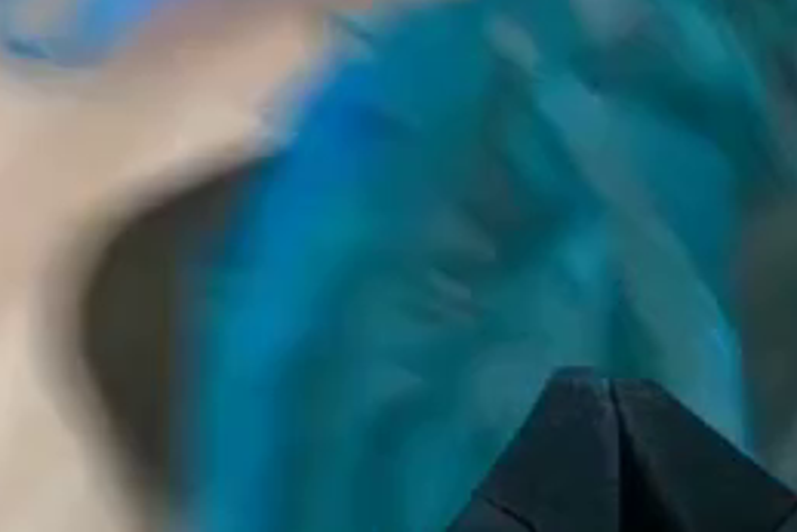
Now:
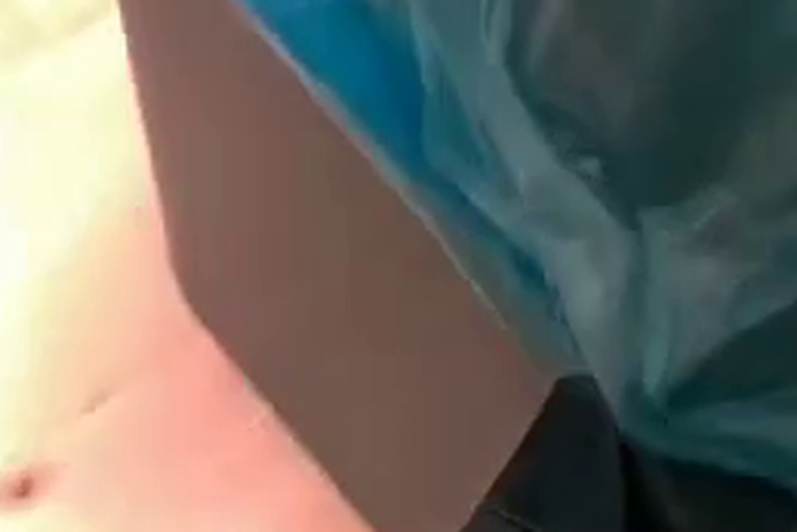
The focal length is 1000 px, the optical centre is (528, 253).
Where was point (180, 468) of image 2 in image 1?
out of view
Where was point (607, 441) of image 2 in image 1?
on the gripper
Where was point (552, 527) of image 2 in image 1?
on the gripper
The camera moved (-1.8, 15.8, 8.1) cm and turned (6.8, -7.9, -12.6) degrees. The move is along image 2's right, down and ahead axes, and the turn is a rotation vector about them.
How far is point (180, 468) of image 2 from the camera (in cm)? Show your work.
Same point in image 1: out of view, so can't triangulate
Estimated depth: about 24.7 cm
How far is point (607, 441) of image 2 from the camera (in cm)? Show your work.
Same point in image 1: it moves with the camera, so can't triangulate
Estimated depth: about 8.7 cm
